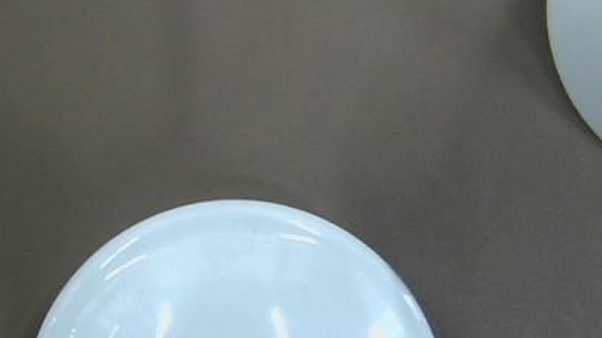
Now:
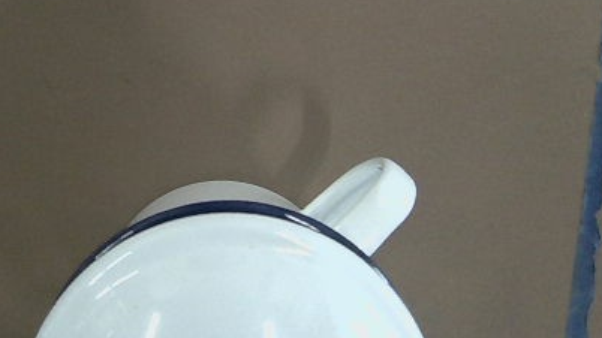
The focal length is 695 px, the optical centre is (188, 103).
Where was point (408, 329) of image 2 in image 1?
moved
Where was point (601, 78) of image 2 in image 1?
out of view
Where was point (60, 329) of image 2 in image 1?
moved
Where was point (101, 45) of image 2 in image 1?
out of view
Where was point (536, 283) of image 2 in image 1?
out of view
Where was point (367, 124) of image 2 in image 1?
out of view
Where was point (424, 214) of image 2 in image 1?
out of view
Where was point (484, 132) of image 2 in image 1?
out of view
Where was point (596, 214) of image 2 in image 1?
out of view
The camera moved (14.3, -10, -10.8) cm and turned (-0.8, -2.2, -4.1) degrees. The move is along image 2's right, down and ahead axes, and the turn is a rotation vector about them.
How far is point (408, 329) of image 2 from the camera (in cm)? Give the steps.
Match in image 1: it moved, so can't triangulate
Depth ~ 16.8 cm
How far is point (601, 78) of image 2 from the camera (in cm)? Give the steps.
Match in image 1: out of view, so can't triangulate
Depth ~ 28.7 cm
